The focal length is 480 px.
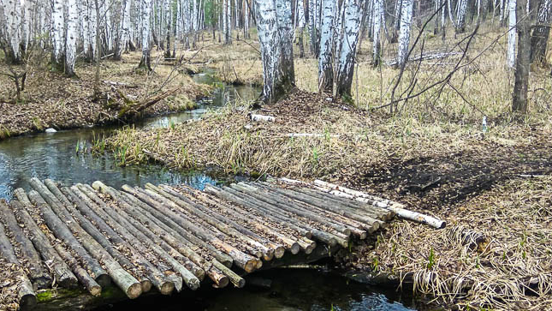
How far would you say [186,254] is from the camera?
4.79 metres

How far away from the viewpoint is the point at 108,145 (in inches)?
415

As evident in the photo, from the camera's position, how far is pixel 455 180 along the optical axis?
674 cm

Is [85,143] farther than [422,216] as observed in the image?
Yes

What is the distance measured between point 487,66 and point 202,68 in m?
15.8

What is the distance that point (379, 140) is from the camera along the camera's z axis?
8.65 metres

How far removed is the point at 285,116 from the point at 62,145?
5.11 m

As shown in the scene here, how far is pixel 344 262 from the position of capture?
5753 millimetres

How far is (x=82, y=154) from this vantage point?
9890mm

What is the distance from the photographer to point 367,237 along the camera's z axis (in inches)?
231

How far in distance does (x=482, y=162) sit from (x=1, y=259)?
6446mm

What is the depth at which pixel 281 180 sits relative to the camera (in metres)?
7.71

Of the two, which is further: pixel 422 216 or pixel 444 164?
pixel 444 164

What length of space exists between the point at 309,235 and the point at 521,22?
561 centimetres

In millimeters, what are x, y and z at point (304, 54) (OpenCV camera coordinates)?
(1452, -5280, 25373)

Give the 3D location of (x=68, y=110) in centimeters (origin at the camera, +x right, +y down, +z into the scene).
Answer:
(-568, -122, 1274)

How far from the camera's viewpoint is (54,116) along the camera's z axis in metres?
12.4

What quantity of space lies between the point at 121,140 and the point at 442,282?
772 centimetres

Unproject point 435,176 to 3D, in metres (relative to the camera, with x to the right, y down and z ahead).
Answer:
(2.25, 0.31, 6.93)

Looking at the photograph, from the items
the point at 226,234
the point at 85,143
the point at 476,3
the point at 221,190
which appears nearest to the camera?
the point at 226,234

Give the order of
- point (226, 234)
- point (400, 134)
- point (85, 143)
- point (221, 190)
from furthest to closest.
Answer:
point (85, 143), point (400, 134), point (221, 190), point (226, 234)

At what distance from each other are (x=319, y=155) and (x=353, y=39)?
13.7 feet

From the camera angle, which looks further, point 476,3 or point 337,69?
point 476,3
